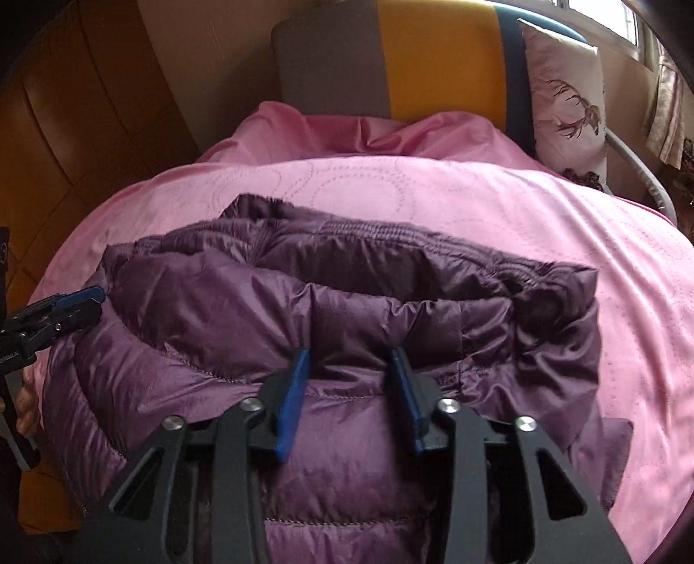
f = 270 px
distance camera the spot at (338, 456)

About 3.5 inches.

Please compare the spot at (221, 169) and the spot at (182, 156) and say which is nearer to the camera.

The spot at (221, 169) is nearer the lens.

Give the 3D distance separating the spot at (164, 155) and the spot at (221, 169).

Around 40.0 inches, point to point.

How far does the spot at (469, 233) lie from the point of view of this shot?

About 9.3 inches from the camera.

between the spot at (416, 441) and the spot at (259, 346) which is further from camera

It would be the spot at (259, 346).

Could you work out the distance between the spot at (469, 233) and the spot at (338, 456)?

Somewhere around 8.9 inches.

